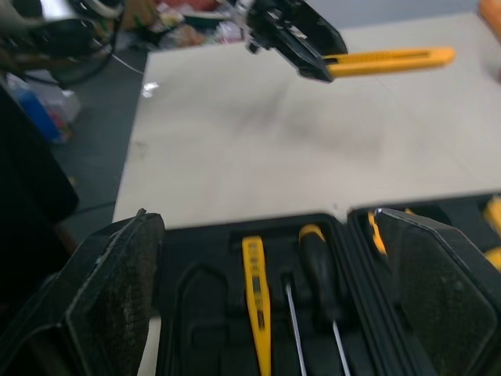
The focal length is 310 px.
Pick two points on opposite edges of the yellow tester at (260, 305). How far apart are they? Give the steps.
True span ≈ 1.6 cm
Endpoints: (247, 307), (269, 305)
Apparent span = sqrt((269 - 247)^2 + (307 - 305)^2) = 22 px
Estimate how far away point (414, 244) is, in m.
0.08
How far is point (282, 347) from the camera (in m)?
0.21
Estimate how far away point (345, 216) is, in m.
0.30
